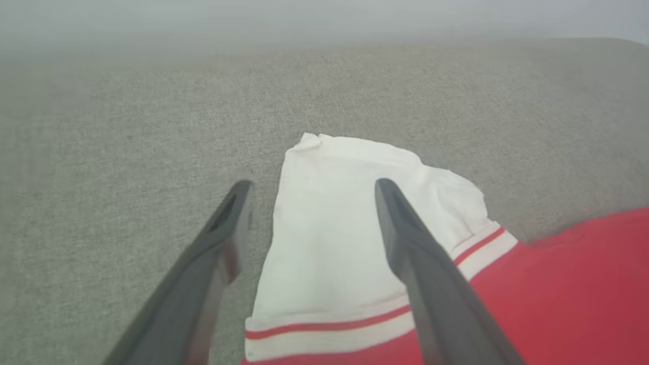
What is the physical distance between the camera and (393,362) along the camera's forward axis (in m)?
0.161

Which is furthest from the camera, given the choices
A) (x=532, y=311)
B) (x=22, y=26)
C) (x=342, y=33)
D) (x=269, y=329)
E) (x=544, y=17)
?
(x=544, y=17)

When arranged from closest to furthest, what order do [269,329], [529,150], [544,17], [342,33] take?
1. [269,329]
2. [529,150]
3. [342,33]
4. [544,17]

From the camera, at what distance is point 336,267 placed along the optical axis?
18.3 centimetres

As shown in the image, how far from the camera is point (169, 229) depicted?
180 millimetres

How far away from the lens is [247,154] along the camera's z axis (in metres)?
0.213

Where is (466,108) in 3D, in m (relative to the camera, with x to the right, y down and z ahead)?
(0.130, -0.068, 0.275)

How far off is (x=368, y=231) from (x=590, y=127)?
27.0 centimetres

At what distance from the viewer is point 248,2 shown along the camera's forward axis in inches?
14.53

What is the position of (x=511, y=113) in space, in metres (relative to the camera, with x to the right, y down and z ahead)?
(0.175, -0.065, 0.282)

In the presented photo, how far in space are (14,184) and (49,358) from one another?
0.347ft

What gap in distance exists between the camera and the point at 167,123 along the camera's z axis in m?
0.217

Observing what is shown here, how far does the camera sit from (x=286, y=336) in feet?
0.528

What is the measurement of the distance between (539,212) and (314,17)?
35.9 centimetres

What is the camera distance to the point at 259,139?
22.1cm

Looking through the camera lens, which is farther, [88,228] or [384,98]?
[384,98]

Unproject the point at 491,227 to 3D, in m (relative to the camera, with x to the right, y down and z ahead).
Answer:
(0.114, 0.031, 0.211)

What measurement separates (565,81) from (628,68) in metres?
0.153

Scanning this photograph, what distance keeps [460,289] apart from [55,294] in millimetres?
191

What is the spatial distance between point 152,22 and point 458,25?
0.465 m

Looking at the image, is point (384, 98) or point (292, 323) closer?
point (292, 323)

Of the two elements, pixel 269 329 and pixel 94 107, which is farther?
pixel 94 107

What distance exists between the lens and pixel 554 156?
0.263 meters
